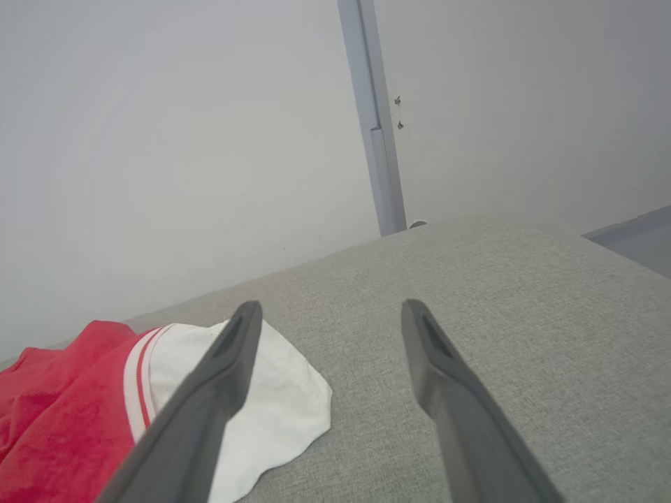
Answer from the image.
From the viewpoint of this photo, the point at (612, 270) is 288 millimetres away.
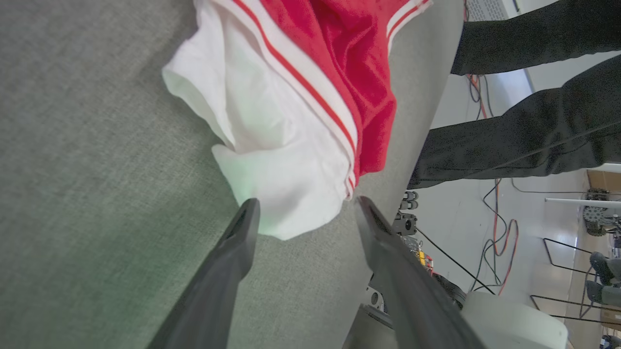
From the viewpoint of this photo, the point at (173, 15) is 122 millimetres away.
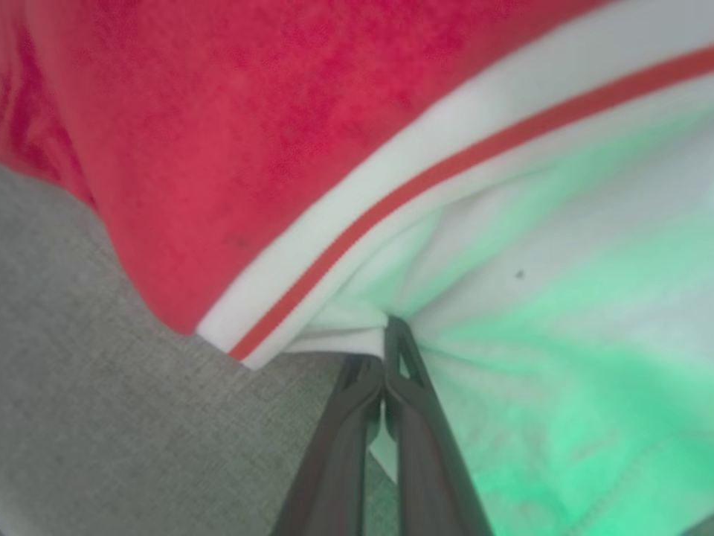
From the viewpoint of this photo, the point at (163, 406) is 108 millimetres away.
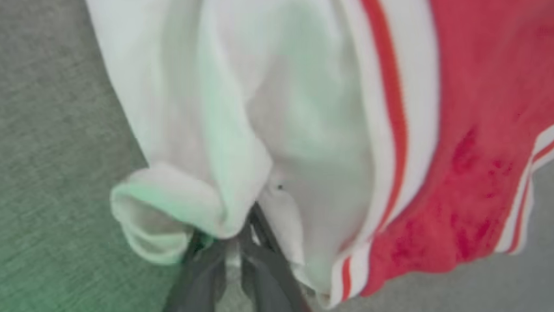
From the viewpoint of this photo, the point at (30, 162) is 77 millimetres away.
